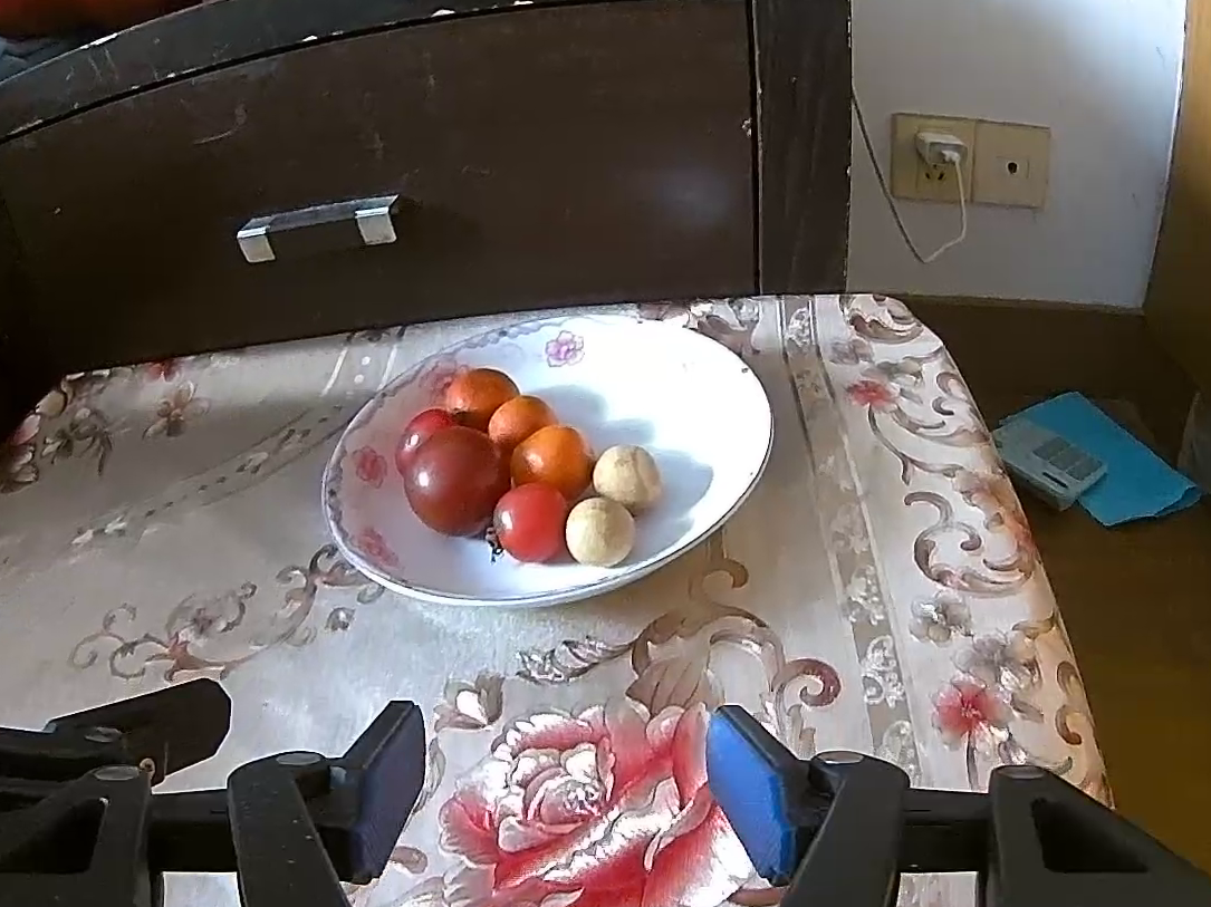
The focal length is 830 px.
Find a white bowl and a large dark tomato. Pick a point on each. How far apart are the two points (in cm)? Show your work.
White bowl: at (631, 382), depth ≈ 38.3 cm
Large dark tomato: at (457, 476), depth ≈ 31.1 cm
Offset across the image ≈ 8.6 cm
Depth offset = 38.3 - 31.1 = 7.2 cm
Straight-line distance = sqrt(offset across the image^2 + depth offset^2) = sqrt(8.6^2 + 7.2^2) = 11.2 cm
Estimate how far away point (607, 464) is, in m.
0.32
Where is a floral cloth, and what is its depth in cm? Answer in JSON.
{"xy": [873, 602], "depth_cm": 28.2}
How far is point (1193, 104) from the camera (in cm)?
56.6
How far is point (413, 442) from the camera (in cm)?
34.5
